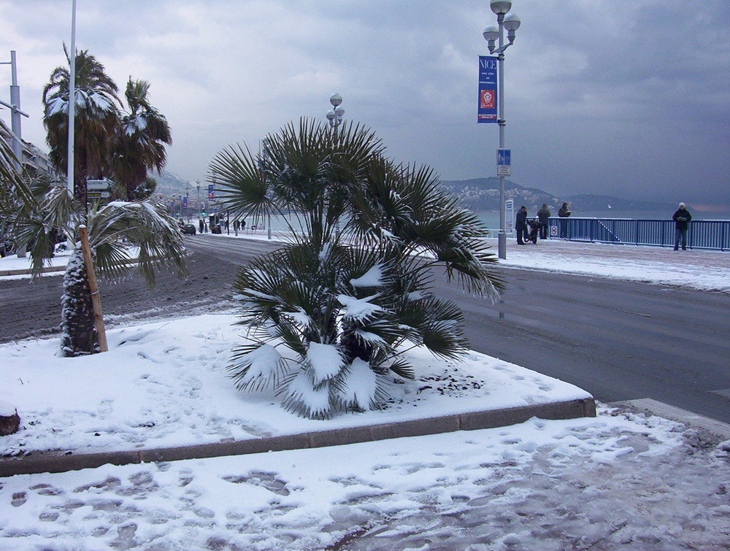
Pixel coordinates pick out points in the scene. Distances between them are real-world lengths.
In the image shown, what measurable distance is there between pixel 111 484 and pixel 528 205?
32.7 metres

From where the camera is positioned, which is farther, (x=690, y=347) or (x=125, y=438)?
(x=690, y=347)

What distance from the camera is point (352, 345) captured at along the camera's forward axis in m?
5.95

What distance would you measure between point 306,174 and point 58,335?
20.3 feet

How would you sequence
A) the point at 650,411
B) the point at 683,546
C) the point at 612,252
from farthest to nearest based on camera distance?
the point at 612,252, the point at 650,411, the point at 683,546

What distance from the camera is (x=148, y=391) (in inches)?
224

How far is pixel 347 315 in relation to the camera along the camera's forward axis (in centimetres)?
555

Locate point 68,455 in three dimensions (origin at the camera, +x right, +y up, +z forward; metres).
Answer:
(-2.00, -1.21, 4.54)

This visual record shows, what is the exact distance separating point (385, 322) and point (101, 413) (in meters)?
2.34

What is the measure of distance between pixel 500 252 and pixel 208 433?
1911 centimetres

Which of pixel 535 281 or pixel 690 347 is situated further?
pixel 535 281

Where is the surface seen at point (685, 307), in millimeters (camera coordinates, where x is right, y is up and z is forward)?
(5869, -588, 12328)

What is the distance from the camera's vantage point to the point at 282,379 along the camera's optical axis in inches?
235

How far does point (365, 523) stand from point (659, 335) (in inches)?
289

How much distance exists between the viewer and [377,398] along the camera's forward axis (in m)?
5.55

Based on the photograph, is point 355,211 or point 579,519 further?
point 355,211

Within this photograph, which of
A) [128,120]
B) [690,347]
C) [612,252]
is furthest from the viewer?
[128,120]

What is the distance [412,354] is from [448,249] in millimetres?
1754

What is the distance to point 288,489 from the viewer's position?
423cm

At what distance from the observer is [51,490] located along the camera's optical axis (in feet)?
13.9

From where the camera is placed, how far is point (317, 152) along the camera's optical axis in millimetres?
5980

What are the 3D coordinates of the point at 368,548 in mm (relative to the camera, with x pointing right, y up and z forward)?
(17, -1429, 3527)

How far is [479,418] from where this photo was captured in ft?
17.6
